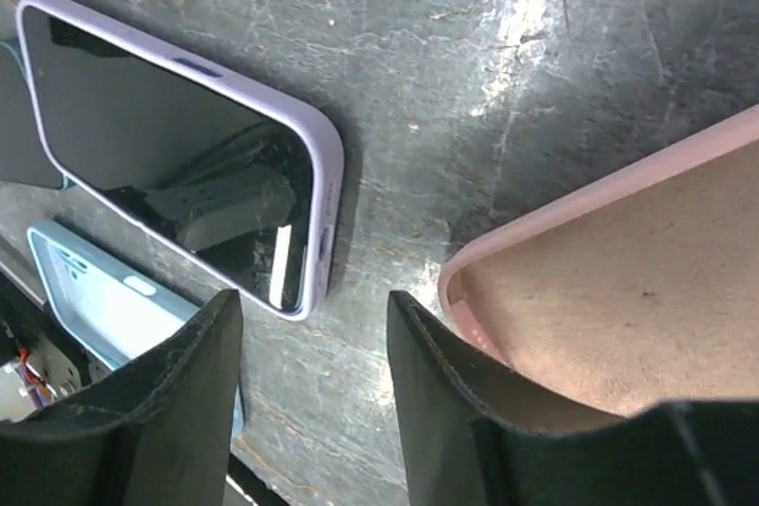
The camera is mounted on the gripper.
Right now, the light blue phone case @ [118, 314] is 7.5in from the gripper tips.
